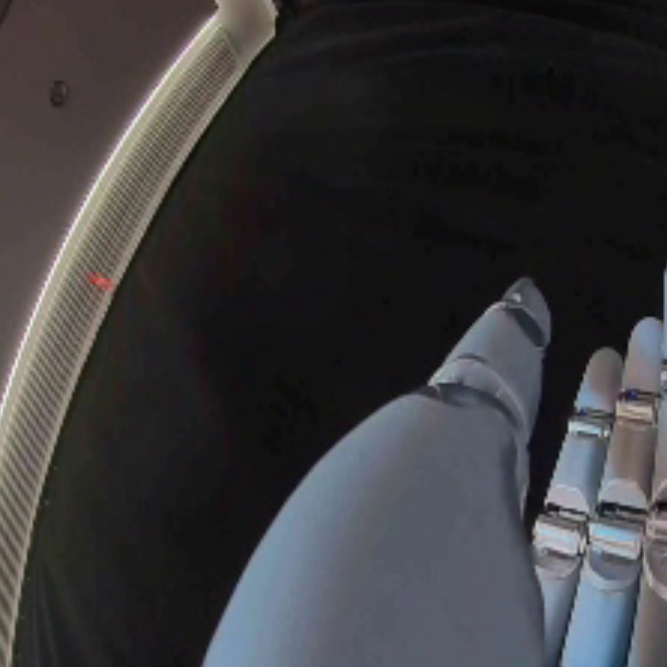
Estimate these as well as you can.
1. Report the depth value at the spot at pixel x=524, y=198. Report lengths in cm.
66.7 cm
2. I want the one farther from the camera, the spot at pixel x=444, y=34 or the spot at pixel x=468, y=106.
the spot at pixel x=444, y=34
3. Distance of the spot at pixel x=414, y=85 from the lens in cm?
94.0 cm
